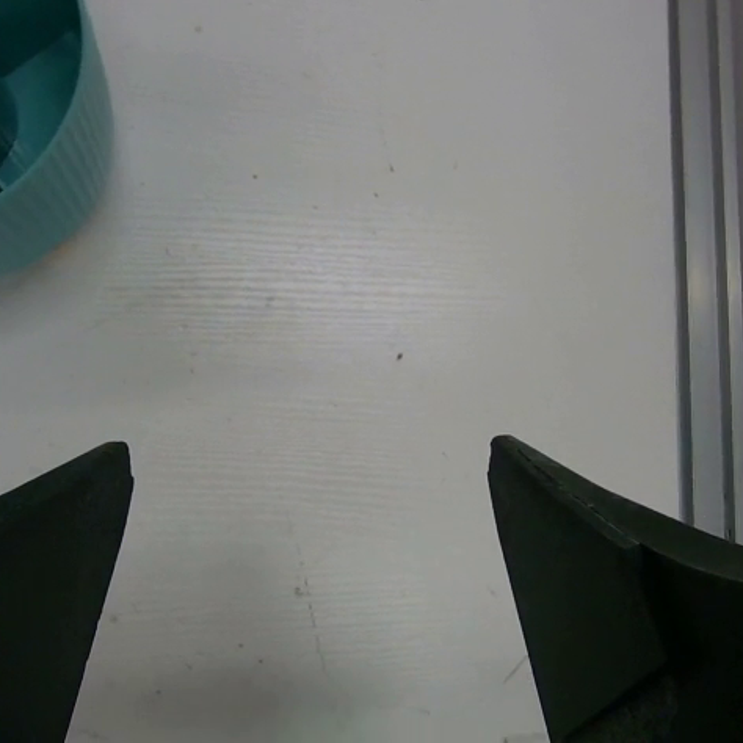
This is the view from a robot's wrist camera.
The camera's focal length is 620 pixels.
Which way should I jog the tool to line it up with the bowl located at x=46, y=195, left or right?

Left, no doubt.

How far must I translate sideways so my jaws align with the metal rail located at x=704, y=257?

It's 23.8 cm to the right.

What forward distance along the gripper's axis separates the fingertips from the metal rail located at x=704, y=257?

Approximately 21.6 cm.

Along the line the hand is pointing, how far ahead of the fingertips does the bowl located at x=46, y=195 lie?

Still 11.6 cm.

